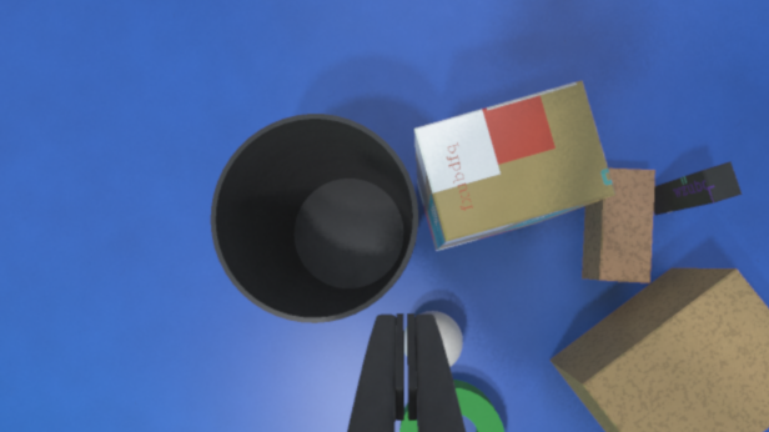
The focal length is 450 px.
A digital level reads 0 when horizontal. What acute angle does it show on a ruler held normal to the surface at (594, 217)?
0°
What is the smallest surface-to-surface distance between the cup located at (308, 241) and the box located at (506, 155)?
5 millimetres
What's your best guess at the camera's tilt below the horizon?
82°
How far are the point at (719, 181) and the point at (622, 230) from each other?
48 millimetres
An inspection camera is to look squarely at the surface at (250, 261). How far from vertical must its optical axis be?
87°
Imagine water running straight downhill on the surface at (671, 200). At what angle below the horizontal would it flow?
90°
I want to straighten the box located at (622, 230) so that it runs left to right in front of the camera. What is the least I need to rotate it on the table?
87°
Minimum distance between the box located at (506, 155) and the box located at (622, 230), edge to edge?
28 millimetres
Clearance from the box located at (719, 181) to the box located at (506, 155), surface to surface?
68 millimetres
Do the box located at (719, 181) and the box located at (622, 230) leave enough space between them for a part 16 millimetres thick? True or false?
false
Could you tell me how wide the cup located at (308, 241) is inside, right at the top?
83 millimetres
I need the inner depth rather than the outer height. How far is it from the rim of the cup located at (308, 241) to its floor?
91 millimetres
